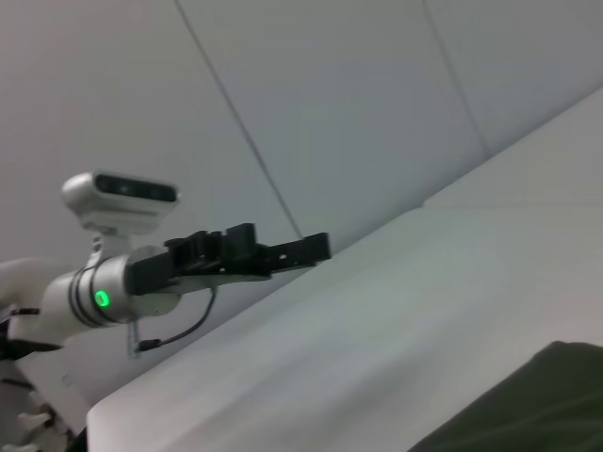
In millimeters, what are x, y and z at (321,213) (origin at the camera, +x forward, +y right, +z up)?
(957, 25, 26)

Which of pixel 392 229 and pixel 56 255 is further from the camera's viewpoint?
pixel 392 229

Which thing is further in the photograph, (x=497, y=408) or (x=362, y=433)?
(x=362, y=433)

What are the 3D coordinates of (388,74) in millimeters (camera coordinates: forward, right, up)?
(990, 141, 266)

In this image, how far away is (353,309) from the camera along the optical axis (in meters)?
0.666

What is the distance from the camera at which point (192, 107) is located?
2.880 feet

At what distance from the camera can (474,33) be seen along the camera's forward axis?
1.043 m

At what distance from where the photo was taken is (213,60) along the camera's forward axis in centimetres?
88.9

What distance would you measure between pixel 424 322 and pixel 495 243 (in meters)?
0.161

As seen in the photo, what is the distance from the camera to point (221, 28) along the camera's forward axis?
35.07 inches

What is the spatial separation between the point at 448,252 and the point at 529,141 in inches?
16.62

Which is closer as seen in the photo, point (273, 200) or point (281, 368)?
point (281, 368)

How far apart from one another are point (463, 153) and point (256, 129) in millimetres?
390

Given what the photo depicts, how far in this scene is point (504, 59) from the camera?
3.497 feet

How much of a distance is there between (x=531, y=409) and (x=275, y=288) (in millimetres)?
630

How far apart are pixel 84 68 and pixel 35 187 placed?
0.179m

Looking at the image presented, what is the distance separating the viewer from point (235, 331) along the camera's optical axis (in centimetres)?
80.5

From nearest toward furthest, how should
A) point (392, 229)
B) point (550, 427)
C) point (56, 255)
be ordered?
point (550, 427)
point (56, 255)
point (392, 229)

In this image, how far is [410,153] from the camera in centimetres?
101.0

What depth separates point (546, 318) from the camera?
1.507 ft

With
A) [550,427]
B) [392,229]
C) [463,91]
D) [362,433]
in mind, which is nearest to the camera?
[550,427]

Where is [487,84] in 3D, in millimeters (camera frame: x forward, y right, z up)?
(1057, 332, 266)

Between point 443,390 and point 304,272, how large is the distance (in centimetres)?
49.9
